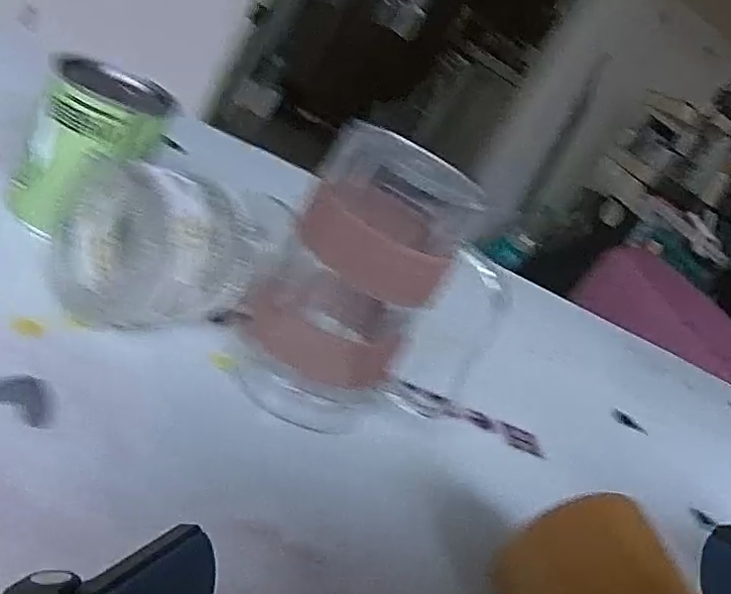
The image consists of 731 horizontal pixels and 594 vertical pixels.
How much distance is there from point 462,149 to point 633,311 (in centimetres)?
222.4

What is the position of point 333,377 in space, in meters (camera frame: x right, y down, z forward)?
(-0.015, 0.036, 0.340)

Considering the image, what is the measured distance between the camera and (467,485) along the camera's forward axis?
0.377m

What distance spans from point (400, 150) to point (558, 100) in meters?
2.412

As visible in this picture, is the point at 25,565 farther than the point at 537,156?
No

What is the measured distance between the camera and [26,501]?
0.748 ft

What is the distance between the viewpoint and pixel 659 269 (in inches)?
51.11

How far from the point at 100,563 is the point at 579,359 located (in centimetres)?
50.5

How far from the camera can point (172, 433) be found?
0.300 meters

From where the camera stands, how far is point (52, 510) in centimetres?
23.1

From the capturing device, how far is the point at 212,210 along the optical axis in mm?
336

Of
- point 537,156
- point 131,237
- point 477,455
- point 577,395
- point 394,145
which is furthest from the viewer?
point 537,156

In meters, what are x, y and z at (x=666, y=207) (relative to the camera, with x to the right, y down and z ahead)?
(0.694, -0.217, 1.642)

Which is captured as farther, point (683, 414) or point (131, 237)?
point (683, 414)

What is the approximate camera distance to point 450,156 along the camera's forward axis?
3.436m

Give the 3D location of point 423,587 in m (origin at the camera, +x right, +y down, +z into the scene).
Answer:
(0.022, 0.118, 0.290)

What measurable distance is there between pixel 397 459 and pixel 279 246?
0.396 feet

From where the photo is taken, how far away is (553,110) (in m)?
2.584

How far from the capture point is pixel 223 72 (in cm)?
252.0

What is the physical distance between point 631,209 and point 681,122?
0.947 feet

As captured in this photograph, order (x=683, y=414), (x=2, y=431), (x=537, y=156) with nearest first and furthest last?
(x=2, y=431) → (x=683, y=414) → (x=537, y=156)

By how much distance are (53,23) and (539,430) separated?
2.497 metres

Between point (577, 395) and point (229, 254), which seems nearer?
point (229, 254)
